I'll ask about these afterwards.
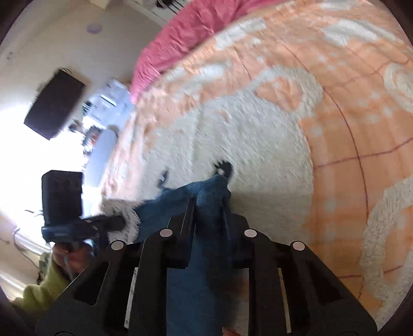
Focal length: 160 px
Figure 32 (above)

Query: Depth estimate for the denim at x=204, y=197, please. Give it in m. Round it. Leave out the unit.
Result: 0.12
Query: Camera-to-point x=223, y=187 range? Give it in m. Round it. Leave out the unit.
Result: 0.13
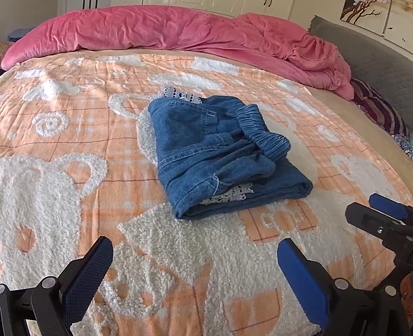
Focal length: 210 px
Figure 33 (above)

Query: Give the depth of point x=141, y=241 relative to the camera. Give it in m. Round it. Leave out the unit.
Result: 0.16
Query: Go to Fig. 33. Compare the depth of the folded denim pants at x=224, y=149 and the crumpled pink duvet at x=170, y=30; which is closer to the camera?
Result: folded denim pants
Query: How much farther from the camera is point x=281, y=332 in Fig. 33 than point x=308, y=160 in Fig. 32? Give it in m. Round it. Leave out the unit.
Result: 0.03
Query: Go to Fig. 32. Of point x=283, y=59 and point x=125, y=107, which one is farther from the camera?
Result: point x=125, y=107
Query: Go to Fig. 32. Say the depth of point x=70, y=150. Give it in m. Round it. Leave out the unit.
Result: 1.22
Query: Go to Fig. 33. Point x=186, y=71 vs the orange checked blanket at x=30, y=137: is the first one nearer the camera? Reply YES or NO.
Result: NO
